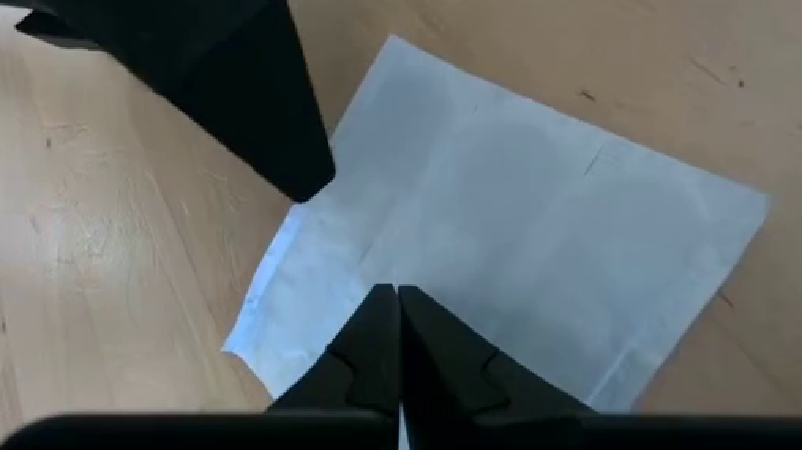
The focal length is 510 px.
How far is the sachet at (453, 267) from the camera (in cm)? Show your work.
Actual size ≈ 8.5 cm
Edge pixels: (305, 204), (665, 358)
Size in the image = sqrt((665 - 305)^2 + (358 - 204)^2) = 392 px
Depth = focal length * actual size / size in the image = 510 * 8.5 / 392 = 11.1 cm
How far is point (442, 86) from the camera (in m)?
0.12
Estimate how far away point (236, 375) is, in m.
0.14
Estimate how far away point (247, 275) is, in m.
0.14
